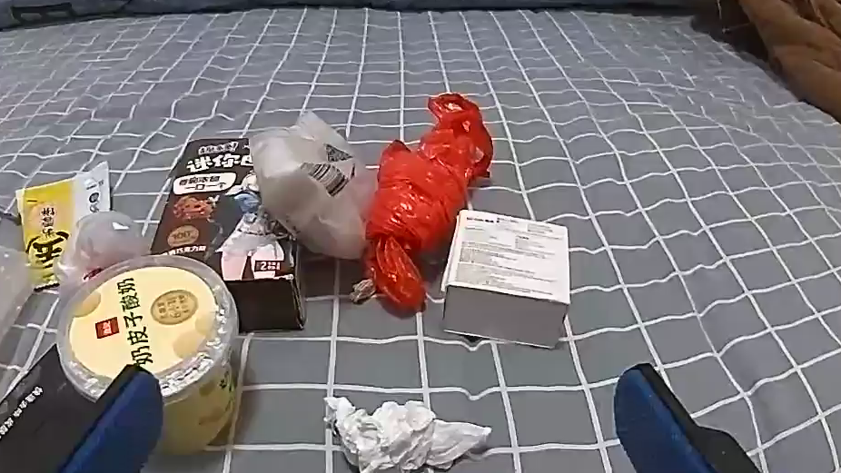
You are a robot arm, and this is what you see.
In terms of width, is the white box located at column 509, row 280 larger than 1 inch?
Yes
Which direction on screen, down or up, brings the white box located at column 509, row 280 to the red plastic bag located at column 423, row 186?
Up
